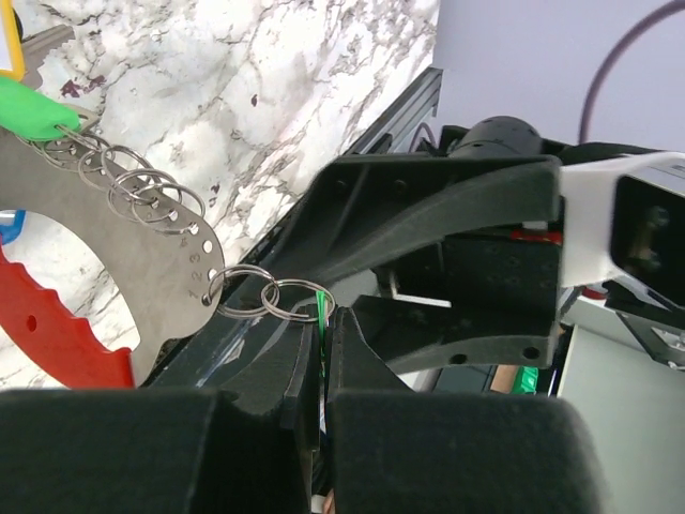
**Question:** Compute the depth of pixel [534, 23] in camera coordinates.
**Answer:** I'd estimate 24.7 inches.

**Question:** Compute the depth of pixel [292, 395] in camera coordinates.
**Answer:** I'd estimate 2.9 inches.

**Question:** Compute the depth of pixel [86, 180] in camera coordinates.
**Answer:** I'd estimate 6.2 inches.

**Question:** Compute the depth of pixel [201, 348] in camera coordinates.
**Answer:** I'd estimate 16.3 inches.

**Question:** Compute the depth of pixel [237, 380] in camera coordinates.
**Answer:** I'd estimate 3.3 inches.

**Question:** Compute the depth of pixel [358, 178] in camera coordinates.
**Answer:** I'd estimate 7.3 inches.

